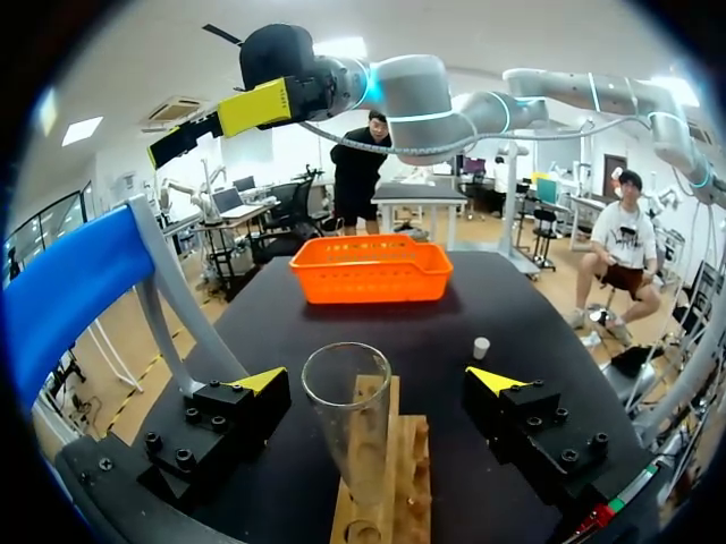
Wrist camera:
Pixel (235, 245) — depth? 2396 millimeters
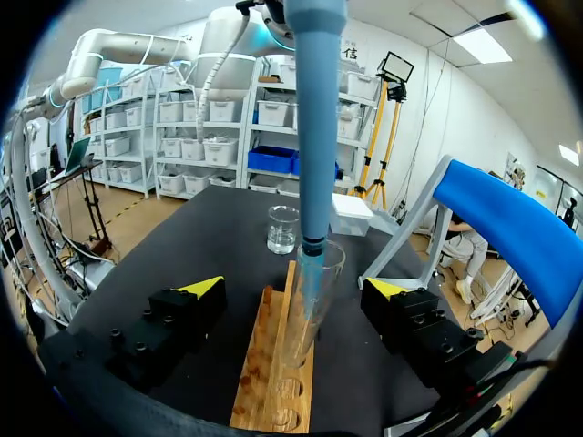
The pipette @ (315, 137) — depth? 58 millimeters
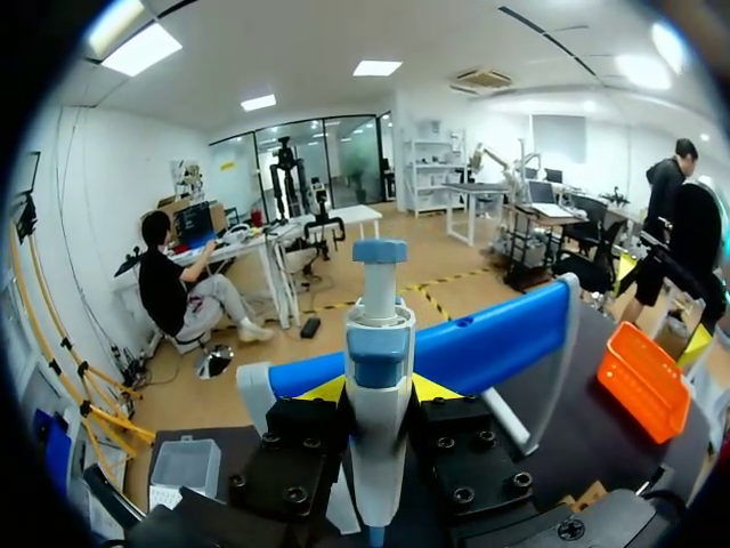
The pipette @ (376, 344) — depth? 76 millimeters
